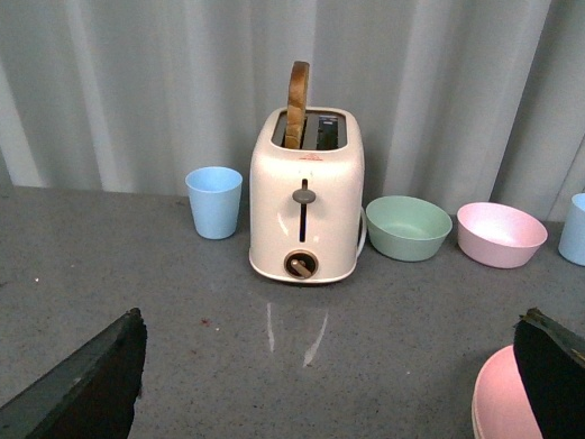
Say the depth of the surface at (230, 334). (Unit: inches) 19.2 inches.
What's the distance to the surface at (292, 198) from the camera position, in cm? 46.4 centimeters.
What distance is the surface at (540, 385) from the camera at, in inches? 3.6 inches.
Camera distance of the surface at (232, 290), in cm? 55.4 centimeters.
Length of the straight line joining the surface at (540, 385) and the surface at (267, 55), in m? 0.624 meters.
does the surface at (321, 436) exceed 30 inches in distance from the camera No.
